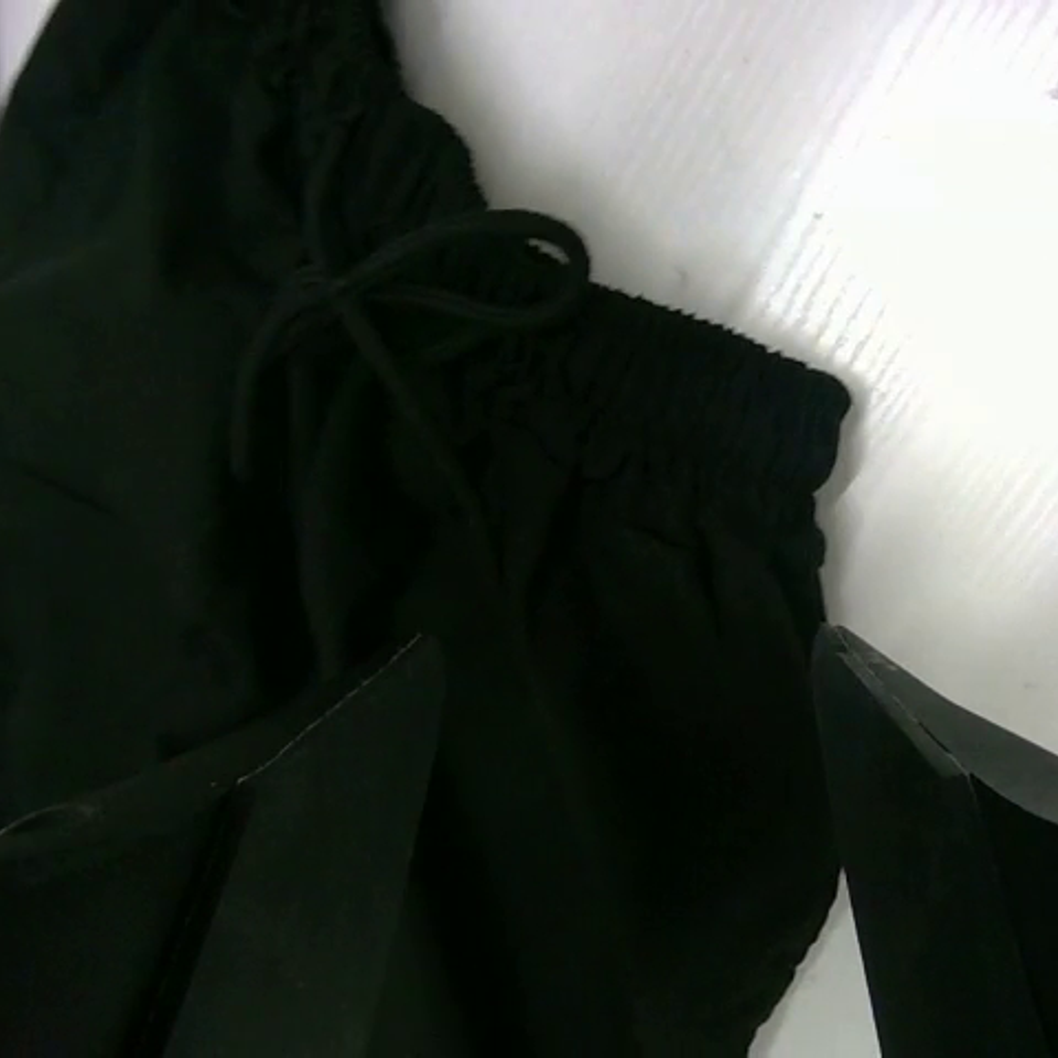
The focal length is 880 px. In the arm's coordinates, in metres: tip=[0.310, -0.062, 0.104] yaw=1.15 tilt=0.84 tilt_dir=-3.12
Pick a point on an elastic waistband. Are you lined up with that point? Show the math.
Elastic waistband: at (675, 395)
Going straight down, the gripper lands at: (742, 587)
Error right in the picture ≈ -0.015 m
Error up in the picture ≈ 0.044 m
Picture right, in the arm's axes = (cos(yaw), sin(yaw)) = (cos(1.15), sin(1.15)) = (0.408, 0.913)
Picture up, in the arm's axes = (-sin(yaw), cos(yaw)) = (-0.913, 0.408)
Move = error right × picture right + error up × picture up = -0.015 × (0.408, 0.913) + 0.044 × (-0.913, 0.408) = (-0.046, 0.004) m
Target = tip + move = (0.310, -0.062) + (-0.046, 0.004) = (0.264, -0.058) m
Distance to move = √((-0.046)² + 0.004²) = 0.046 m
Lined up (within 0.02 m)? 0.046 ≥ 0.02, so no
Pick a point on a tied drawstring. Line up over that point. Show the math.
Tied drawstring: at (391, 287)
Going straight down, the gripper lands at: (742, 587)
Error right in the picture ≈ -0.071 m
Error up in the picture ≈ 0.069 m
Picture right, in the arm's axes = (cos(yaw), sin(yaw)) = (cos(1.15), sin(1.15)) = (0.408, 0.913)
Picture up, in the arm's axes = (-sin(yaw), cos(yaw)) = (-0.913, 0.408)
Move = error right × picture right + error up × picture up = -0.071 × (0.408, 0.913) + 0.069 × (-0.913, 0.408) = (-0.092, -0.037) m
Target = tip + move = (0.310, -0.062) + (-0.092, -0.037) = (0.218, -0.099) m
Distance to move = √((-0.092)² + (-0.037)²) = 0.099 m
Lined up before the move (within 0.02 m)? 0.099 ≥ 0.02, so no
